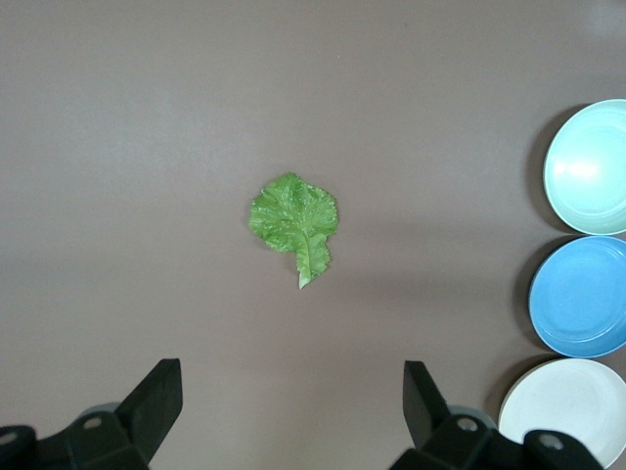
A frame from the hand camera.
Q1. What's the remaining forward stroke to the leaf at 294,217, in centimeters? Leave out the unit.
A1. 40.1

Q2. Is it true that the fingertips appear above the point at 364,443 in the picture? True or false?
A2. true

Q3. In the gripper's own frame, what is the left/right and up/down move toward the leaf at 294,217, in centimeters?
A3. 2.2 to the left, then 5.9 up

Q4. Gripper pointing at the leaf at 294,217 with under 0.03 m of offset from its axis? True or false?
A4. false

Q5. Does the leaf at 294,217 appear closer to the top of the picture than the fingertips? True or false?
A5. true

